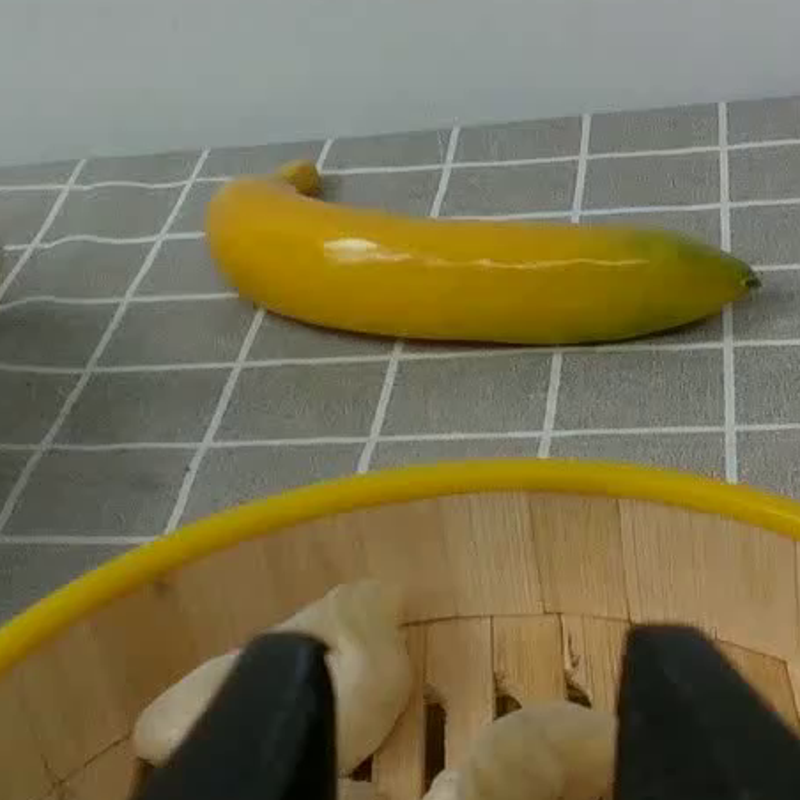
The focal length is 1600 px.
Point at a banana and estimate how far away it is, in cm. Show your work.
Location: (376, 271)
Edges: (205, 222), (697, 318)
Apparent size = √((697 − 205)² + (318 − 222)²) = 501 px
Actual size ≈ 15.6 cm
Depth = focal length × actual size / apparent size = 1600 × 15.6 / 501 = 49.8 cm
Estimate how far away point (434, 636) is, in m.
0.34
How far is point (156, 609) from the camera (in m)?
0.33
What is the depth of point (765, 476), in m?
0.40
